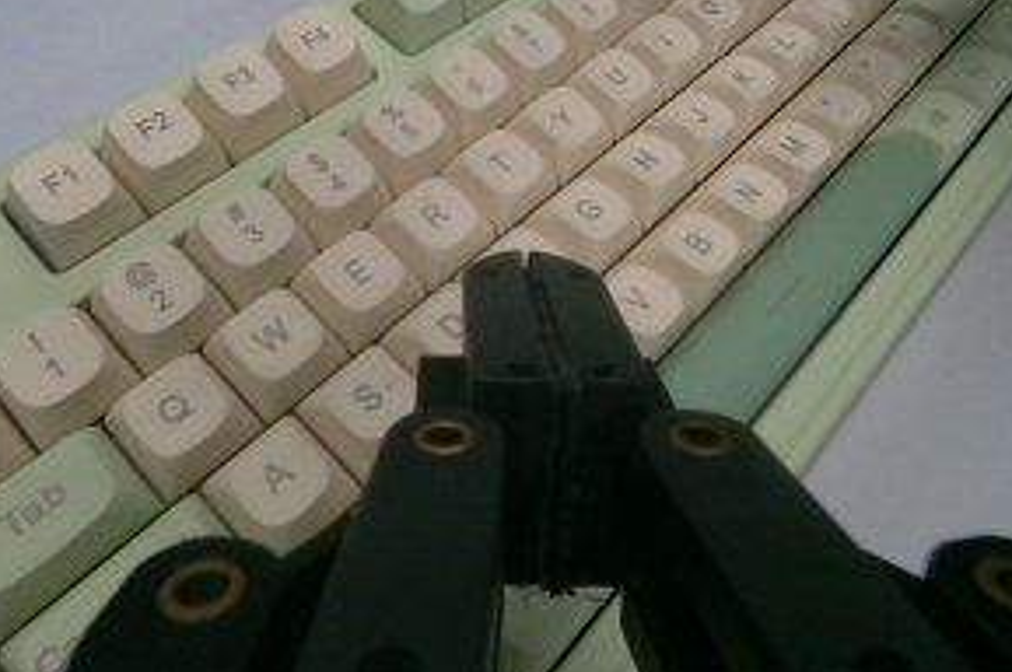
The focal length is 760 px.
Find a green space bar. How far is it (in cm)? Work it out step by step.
Position in the image: (751, 337)
Edge pixels: (771, 245), (839, 307)
Apparent size = √((839 - 771)² + (307 - 245)²) = 92 px
True size ≈ 1.7 cm
Distance = focal length · true size / apparent size = 760 · 1.7 / 92 = 14.0 cm
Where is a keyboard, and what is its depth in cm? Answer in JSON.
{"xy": [660, 82], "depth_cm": 17.3}
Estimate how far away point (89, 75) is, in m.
0.20
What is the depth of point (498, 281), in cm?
8.8
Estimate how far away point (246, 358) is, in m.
0.12
